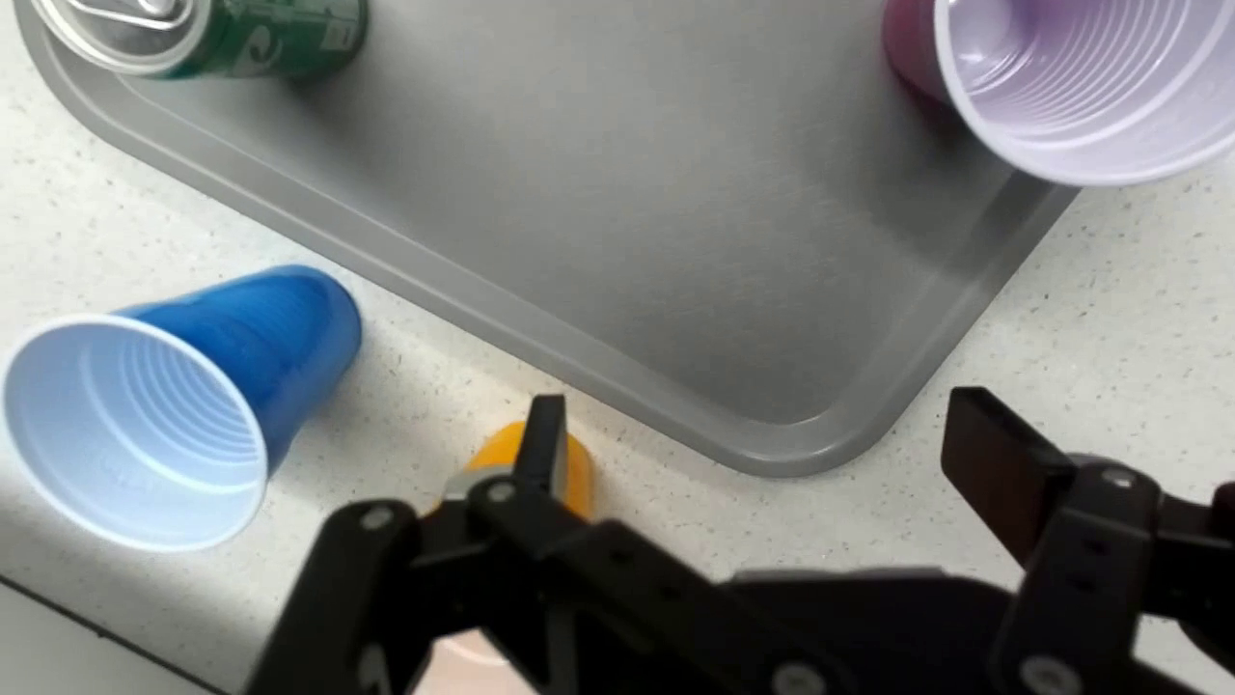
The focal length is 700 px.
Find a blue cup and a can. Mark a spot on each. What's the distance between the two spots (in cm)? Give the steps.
Blue cup: at (165, 392), depth ≈ 29.3 cm
Can: at (169, 40), depth ≈ 19.9 cm
Difference in the image plane ≈ 12.3 cm
Depth difference = 29.3 - 19.9 = 9.4 cm
Distance = √(difference in the image plane² + depth difference²) = √(12.3² + 9.4²) = 15.5 cm
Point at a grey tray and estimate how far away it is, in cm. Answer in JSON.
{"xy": [649, 181], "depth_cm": 30.3}
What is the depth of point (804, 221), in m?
0.303
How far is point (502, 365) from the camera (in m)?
0.345
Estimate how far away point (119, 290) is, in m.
0.349
